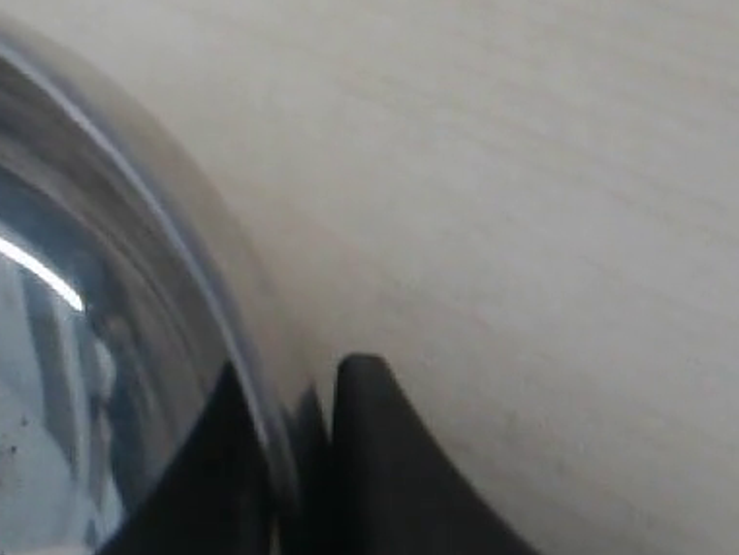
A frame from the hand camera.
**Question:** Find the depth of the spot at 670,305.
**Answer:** About 13.9 centimeters.

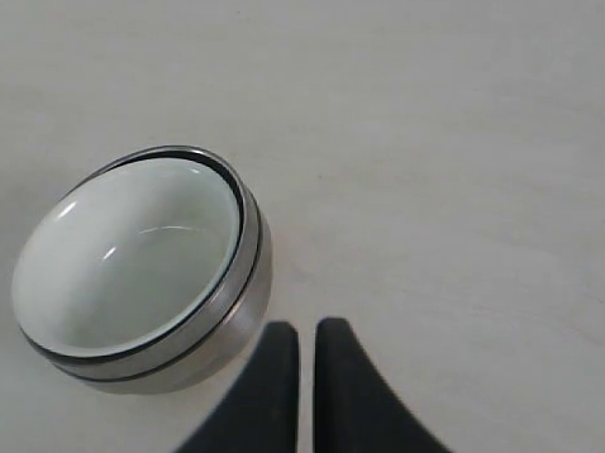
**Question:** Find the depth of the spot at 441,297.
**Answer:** About 35.2 centimeters.

